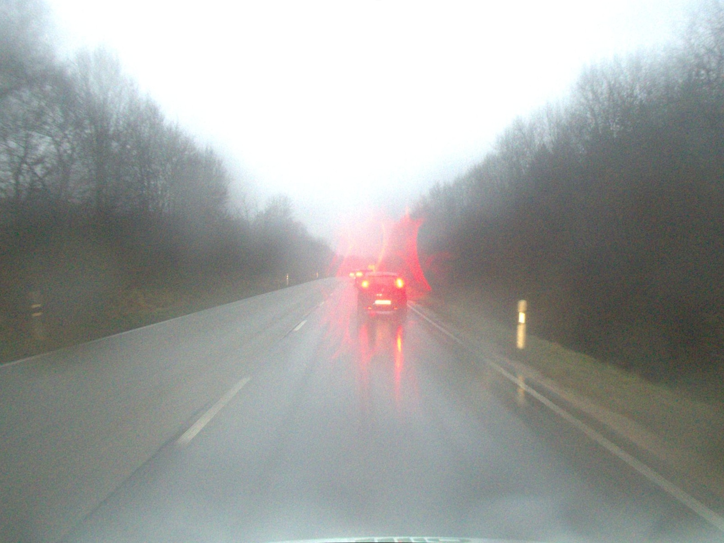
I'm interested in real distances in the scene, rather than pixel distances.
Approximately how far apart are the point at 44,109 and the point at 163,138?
10.0m

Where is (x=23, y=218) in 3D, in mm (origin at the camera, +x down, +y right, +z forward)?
(-1621, -10931, 23803)

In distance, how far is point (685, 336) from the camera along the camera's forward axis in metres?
18.2

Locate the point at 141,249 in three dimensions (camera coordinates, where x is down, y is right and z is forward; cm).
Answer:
(-104, -1069, 3572)

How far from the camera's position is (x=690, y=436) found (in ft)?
22.5

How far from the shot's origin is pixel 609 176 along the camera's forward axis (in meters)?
20.4

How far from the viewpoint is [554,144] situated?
30.9m

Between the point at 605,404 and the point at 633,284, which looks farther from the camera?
the point at 633,284

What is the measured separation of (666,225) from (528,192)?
36.6 ft

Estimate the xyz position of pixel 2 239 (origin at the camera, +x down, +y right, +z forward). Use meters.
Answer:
(-0.90, -10.64, 21.84)

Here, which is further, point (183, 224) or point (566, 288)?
point (183, 224)

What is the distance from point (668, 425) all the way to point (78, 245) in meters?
24.3

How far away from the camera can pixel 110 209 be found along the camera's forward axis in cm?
3035

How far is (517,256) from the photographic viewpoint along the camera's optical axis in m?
30.8

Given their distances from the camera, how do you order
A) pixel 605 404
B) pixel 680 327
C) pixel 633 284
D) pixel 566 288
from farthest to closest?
pixel 566 288
pixel 633 284
pixel 680 327
pixel 605 404

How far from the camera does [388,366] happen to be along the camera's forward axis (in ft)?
76.4

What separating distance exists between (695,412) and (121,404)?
6.29 metres

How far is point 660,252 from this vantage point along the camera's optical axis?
19.3m

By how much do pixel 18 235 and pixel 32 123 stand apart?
380 cm

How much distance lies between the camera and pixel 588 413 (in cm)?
815

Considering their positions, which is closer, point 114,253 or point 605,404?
point 605,404

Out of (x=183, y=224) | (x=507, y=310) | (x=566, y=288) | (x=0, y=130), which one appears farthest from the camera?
(x=183, y=224)

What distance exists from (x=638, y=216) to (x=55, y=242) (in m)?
20.3
